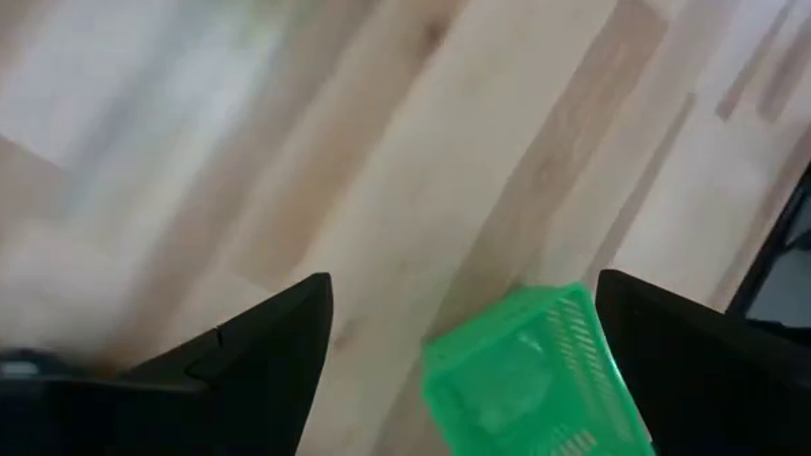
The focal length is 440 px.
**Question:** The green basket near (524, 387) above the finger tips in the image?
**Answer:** No.

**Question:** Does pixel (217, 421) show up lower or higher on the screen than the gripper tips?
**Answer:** Pixel (217, 421) is lower in the 2D image.

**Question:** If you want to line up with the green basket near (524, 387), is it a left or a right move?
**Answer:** From what I can see, right.

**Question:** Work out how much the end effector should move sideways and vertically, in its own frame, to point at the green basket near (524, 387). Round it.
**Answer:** It's 6cm to the right and 17cm down in the gripper's frame.

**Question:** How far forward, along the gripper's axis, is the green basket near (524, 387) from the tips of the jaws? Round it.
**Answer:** It's 16cm.

